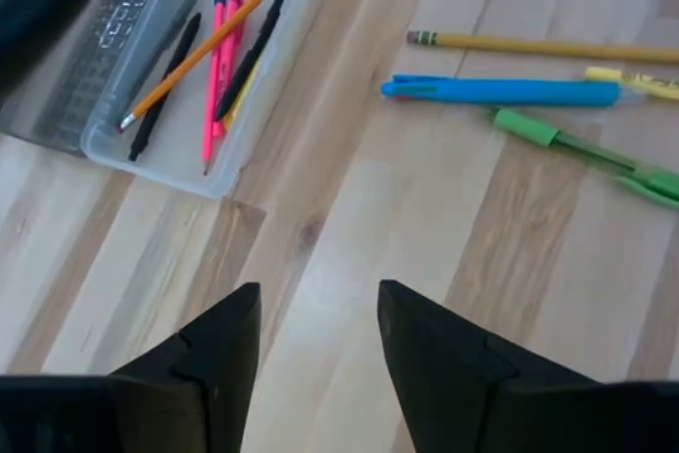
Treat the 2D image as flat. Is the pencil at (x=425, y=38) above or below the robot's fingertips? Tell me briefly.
In the 2D image, the pencil at (x=425, y=38) is above the robot's fingertips.
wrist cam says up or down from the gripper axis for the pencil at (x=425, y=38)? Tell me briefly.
In the picture, up.
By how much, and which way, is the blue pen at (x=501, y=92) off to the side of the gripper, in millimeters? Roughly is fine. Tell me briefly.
Maybe 123 millimeters to the right.
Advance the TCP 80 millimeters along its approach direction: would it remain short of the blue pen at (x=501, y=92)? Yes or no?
yes
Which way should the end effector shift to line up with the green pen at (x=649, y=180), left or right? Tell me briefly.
Right, that's it.
